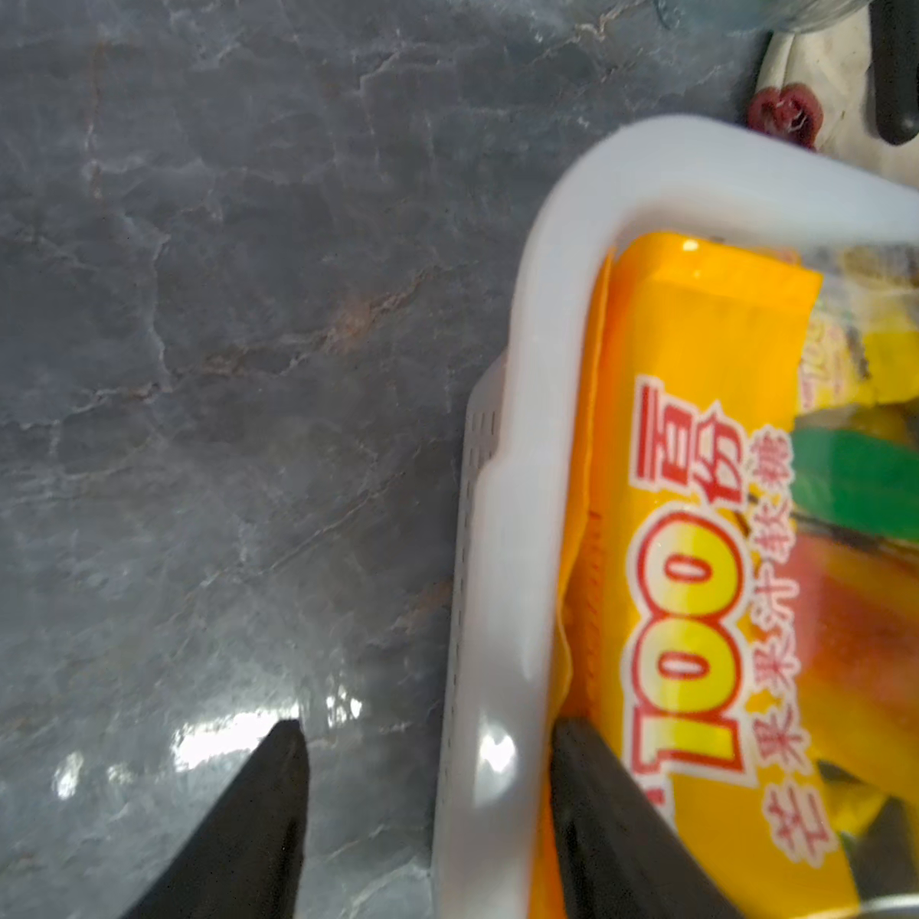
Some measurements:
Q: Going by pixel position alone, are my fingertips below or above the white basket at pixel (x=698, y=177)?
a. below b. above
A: a
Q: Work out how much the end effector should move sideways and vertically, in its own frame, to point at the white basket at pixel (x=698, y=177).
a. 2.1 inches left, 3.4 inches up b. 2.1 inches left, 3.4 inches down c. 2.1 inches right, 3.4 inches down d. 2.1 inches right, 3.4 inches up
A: d
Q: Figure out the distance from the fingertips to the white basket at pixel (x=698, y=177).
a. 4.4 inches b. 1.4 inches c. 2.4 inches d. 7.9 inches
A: a
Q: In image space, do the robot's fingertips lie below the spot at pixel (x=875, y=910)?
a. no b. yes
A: a
